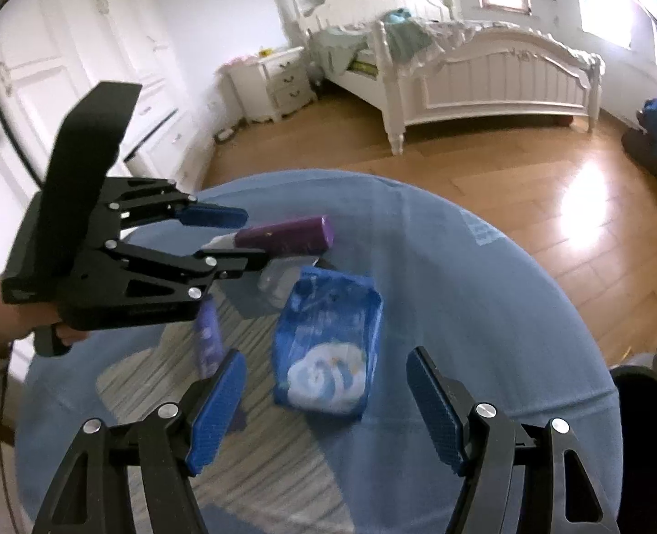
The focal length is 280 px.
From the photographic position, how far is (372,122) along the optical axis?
1.672 metres

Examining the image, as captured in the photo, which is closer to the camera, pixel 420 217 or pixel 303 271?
pixel 303 271

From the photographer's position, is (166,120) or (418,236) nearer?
(418,236)

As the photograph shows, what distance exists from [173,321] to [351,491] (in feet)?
0.386

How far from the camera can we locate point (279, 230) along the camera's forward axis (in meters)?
0.182

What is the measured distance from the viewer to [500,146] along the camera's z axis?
1241mm

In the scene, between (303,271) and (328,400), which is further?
(303,271)

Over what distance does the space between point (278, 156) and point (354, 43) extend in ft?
2.938

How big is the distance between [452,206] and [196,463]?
20.8cm

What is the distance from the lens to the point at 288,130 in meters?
1.920

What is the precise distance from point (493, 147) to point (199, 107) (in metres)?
2.181

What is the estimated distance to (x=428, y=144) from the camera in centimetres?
135.1

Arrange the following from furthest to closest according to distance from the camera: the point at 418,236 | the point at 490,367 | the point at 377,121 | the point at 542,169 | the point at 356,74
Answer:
1. the point at 377,121
2. the point at 356,74
3. the point at 542,169
4. the point at 418,236
5. the point at 490,367

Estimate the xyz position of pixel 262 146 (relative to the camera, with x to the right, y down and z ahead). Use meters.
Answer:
(-0.462, -0.863, 1.840)

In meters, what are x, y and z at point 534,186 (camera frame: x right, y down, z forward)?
(0.926, -0.379, 0.986)

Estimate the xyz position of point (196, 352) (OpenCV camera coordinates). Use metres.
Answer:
(-0.084, 0.053, 0.159)

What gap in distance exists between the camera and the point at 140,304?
106mm

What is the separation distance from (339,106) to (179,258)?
7.598 ft

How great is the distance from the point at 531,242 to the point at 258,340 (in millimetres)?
1007

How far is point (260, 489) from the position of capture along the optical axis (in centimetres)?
10.4

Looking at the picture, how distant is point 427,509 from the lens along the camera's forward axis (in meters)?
0.083

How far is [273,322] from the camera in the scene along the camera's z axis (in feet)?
0.547

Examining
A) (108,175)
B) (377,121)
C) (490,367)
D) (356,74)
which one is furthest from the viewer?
(377,121)
